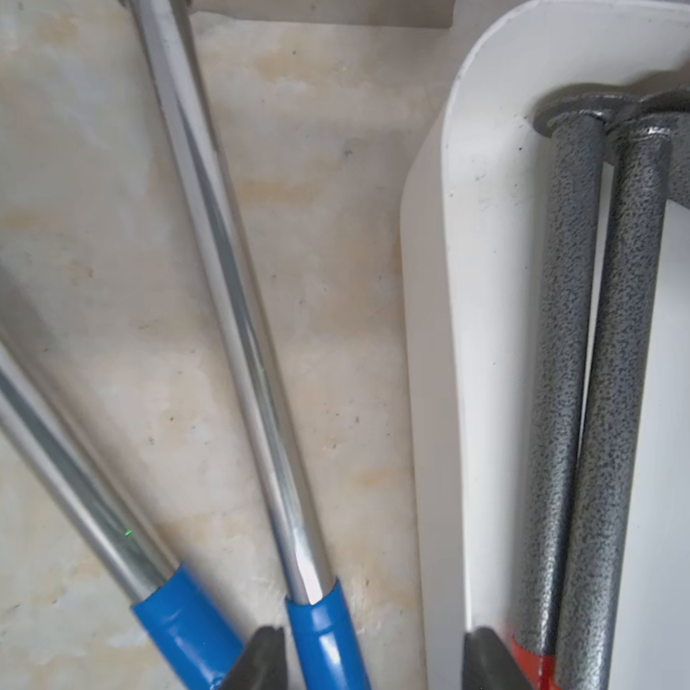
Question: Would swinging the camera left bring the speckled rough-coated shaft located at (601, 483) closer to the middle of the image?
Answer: No

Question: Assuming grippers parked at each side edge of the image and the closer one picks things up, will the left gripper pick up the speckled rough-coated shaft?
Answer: No

